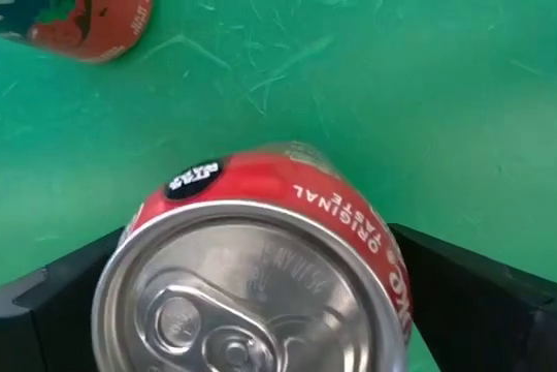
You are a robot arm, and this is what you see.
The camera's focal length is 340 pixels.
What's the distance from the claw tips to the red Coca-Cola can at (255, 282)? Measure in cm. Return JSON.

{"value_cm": 4.1}

